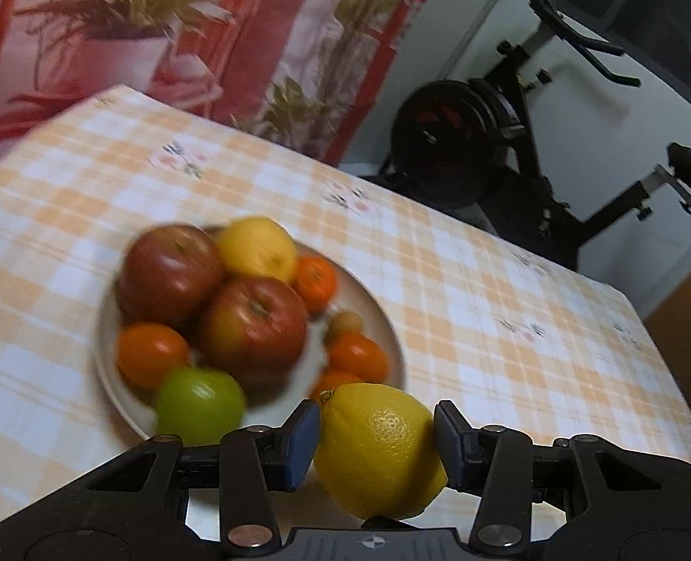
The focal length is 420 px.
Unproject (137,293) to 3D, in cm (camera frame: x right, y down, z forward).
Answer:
(-11.4, 0.5, 21.3)

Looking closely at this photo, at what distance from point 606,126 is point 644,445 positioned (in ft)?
4.289

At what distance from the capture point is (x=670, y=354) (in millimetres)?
764

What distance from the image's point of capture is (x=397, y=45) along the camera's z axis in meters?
0.950

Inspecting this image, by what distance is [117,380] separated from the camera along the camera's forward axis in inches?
7.98

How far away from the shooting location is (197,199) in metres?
0.364

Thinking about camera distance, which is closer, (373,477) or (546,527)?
(373,477)

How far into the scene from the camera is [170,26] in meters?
0.495

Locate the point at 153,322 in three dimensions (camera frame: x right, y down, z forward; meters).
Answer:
(-0.108, 0.022, 0.220)

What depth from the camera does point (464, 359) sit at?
1.154 feet

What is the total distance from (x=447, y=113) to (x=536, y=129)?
37.8 cm

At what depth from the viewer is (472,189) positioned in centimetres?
140.4

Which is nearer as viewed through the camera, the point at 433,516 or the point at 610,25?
the point at 433,516

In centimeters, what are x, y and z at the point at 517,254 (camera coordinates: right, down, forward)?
(23.8, -3.9, 55.8)

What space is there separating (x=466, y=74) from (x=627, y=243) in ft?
3.051

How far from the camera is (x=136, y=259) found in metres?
0.214

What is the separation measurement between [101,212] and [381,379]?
256 mm

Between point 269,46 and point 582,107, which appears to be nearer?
point 269,46

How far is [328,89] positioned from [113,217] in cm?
71.6

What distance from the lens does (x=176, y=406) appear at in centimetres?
17.5

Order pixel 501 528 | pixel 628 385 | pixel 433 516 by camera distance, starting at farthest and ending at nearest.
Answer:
pixel 628 385 > pixel 433 516 > pixel 501 528

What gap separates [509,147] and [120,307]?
134.0 cm

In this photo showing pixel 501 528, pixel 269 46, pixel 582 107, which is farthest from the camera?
pixel 582 107
